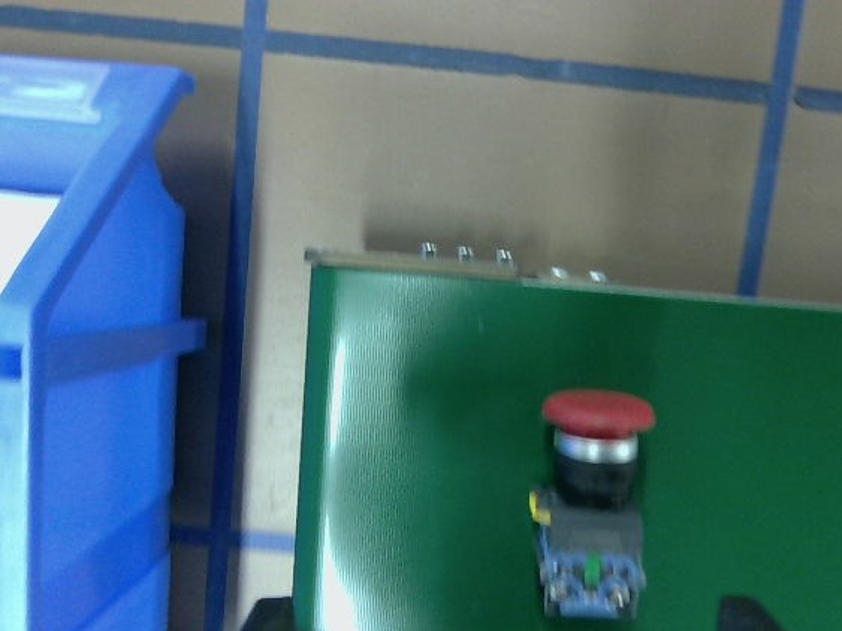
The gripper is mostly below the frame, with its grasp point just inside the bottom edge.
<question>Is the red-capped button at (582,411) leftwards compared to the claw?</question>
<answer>No</answer>
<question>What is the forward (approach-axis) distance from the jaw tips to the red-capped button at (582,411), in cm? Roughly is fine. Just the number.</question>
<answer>10</answer>
